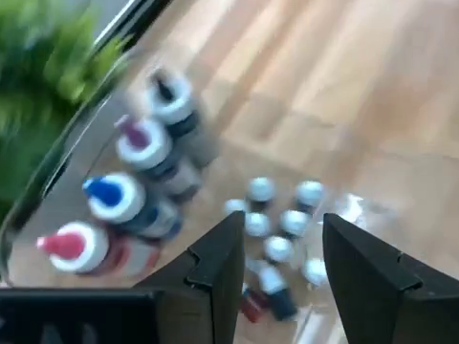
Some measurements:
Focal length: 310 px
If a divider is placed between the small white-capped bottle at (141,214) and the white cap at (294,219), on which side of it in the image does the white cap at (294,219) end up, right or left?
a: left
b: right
b
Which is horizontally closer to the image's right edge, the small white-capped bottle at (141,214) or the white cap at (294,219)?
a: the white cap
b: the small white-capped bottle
a
